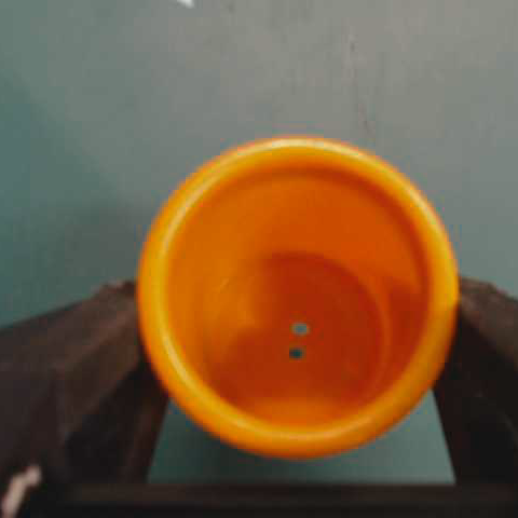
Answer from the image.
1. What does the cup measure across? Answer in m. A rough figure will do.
0.06
